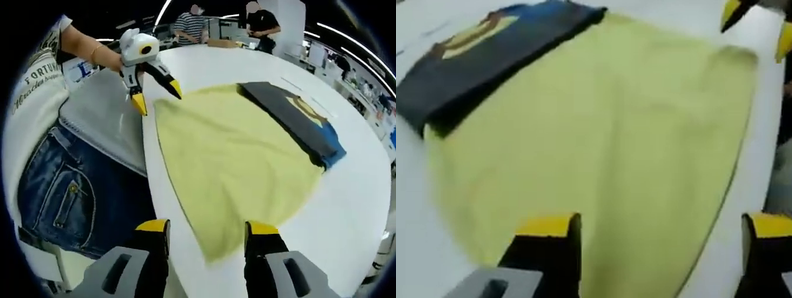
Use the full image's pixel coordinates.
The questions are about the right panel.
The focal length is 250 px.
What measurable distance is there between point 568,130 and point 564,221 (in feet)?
0.369

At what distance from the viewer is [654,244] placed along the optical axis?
0.479 feet

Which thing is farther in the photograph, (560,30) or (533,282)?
(560,30)

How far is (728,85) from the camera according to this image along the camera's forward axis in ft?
0.778

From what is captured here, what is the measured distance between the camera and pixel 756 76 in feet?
0.808

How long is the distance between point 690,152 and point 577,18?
0.857ft

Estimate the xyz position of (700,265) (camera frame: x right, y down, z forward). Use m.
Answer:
(0.061, 0.076, 0.134)

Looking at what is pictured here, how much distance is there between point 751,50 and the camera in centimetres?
28.3

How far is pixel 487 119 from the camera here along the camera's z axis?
0.220 meters

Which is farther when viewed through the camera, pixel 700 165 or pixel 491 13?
pixel 491 13

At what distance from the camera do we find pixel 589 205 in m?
0.166

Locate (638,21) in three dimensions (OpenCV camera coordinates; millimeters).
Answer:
(61, -189, 336)

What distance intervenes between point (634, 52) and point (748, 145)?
171 mm

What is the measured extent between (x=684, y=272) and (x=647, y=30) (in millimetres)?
309

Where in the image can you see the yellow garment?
(615, 151)

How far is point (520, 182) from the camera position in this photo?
0.180m

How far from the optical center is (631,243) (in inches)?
5.83

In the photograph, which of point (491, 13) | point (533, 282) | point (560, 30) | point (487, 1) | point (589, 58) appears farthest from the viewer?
point (487, 1)
